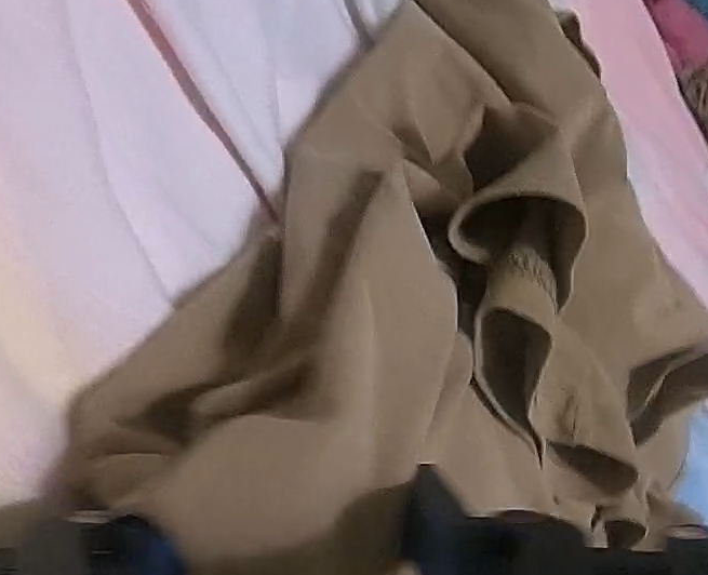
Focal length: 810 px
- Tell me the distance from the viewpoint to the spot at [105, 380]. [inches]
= 6.0
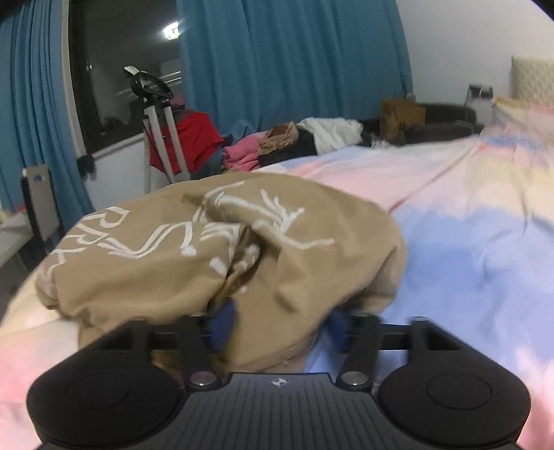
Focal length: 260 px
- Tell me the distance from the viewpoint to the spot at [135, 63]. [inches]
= 48.1
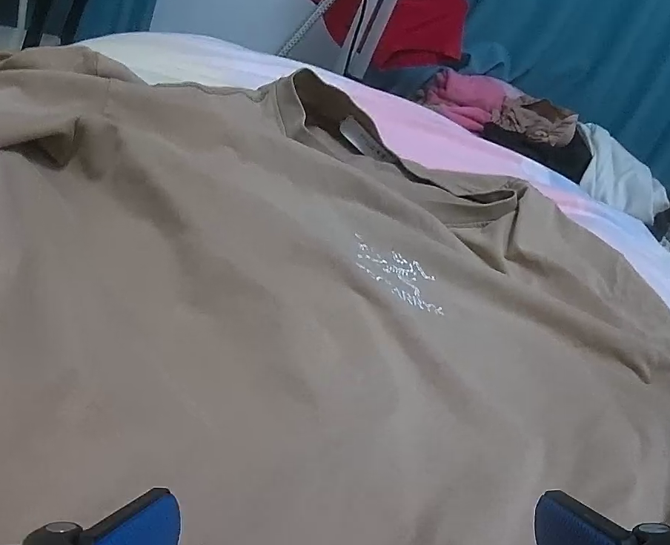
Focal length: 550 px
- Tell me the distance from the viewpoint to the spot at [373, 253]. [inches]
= 13.4
